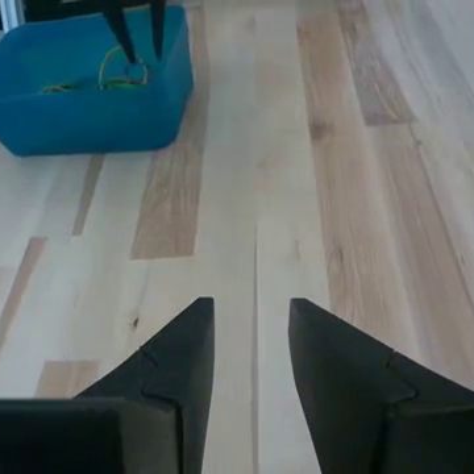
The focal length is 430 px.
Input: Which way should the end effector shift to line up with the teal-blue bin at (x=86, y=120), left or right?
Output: left
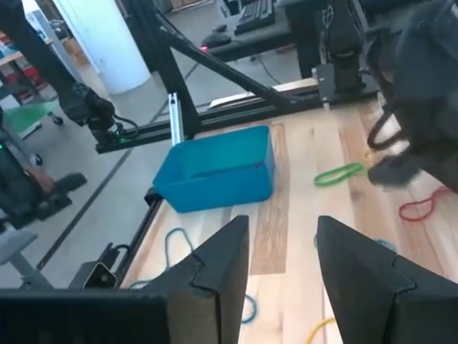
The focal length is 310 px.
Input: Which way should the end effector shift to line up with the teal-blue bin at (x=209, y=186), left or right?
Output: left
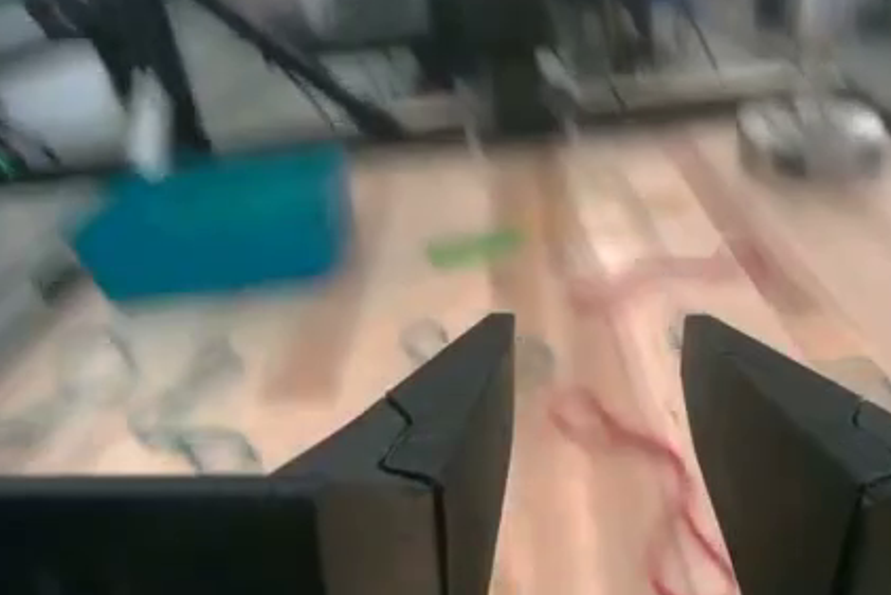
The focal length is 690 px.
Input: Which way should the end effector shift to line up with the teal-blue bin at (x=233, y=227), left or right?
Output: left
